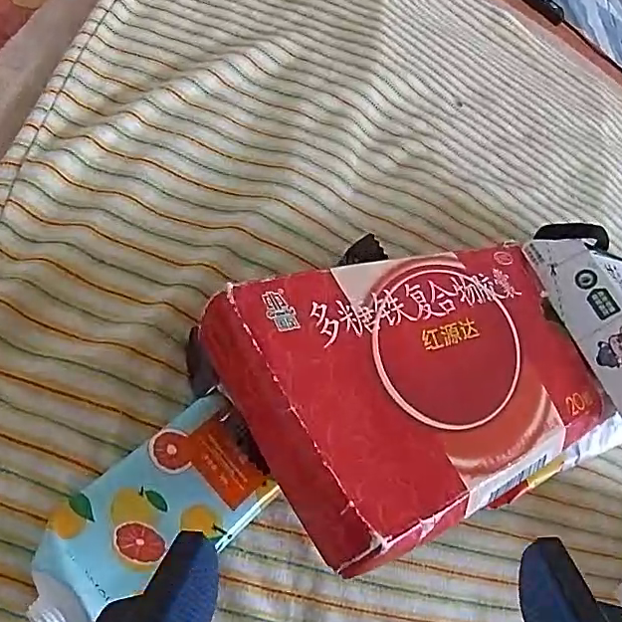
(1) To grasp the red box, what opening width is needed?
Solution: Just about 7.8 cm.
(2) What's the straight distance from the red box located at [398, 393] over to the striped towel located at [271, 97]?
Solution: They're about 14.6 cm apart.
